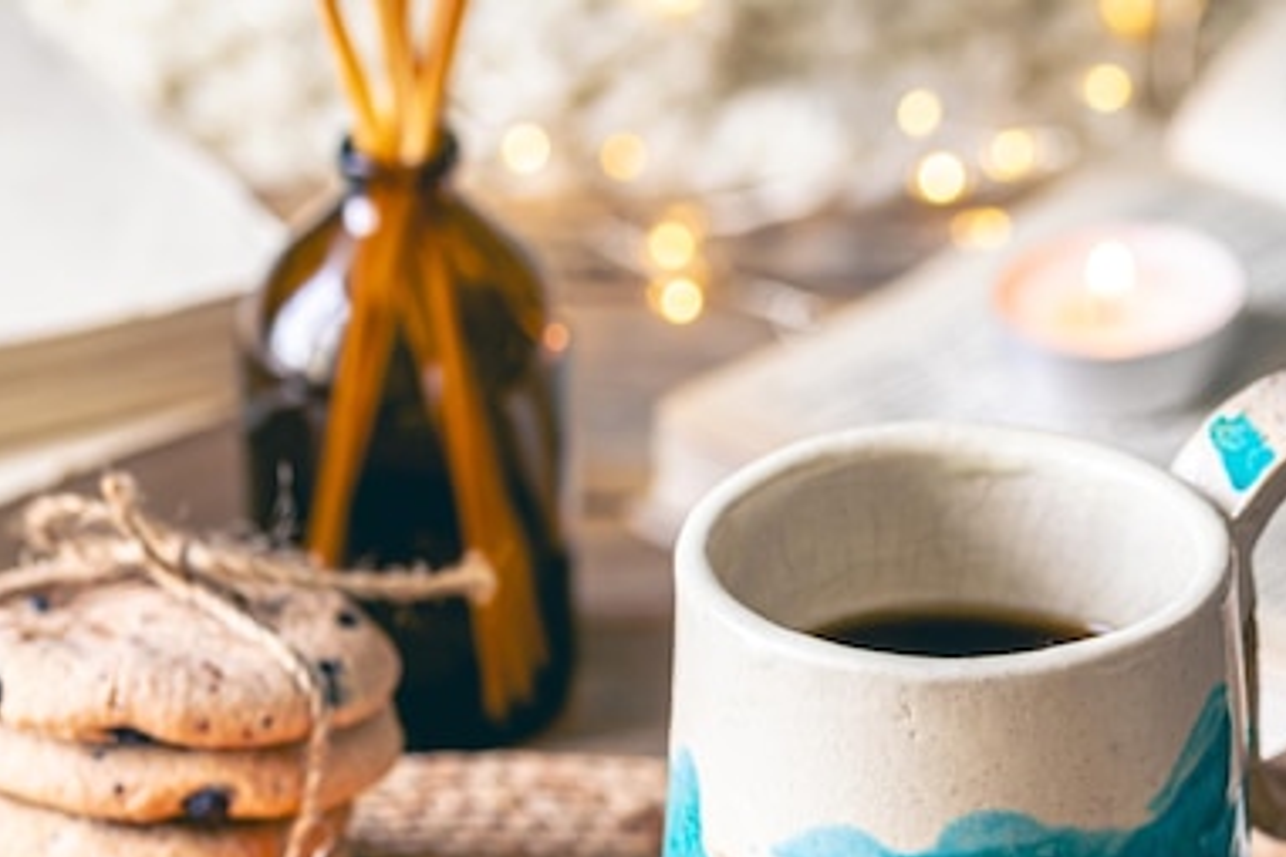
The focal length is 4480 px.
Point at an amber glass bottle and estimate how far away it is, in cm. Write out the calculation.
Pixel: (420, 436)
Edges: (345, 146), (494, 740)
Apparent span = √((494 − 345)² + (740 − 146)²) = 612 px
Real span ≈ 10.1 cm
Distance = focal length × real span / apparent span = 4480 × 10.1 / 612 = 73.9 cm
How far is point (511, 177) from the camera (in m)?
0.951
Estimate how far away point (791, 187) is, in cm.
94.6
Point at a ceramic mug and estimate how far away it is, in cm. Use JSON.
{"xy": [1010, 824], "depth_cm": 58.0}
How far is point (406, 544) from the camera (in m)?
0.745
